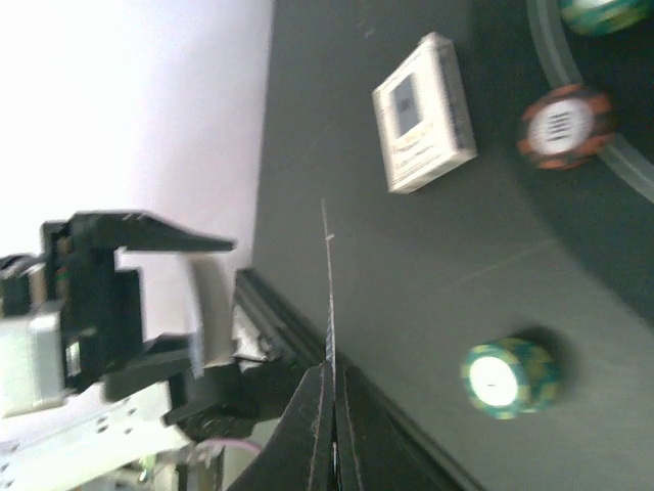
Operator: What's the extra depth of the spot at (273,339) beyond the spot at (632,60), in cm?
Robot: 38.3
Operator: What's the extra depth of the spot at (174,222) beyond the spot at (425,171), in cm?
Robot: 39.5
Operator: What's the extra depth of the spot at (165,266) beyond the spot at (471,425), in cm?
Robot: 42.3
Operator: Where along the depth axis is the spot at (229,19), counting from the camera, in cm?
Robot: 61.0
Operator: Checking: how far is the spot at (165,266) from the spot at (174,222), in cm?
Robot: 8.0
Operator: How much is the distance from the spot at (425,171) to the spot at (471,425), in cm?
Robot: 17.4
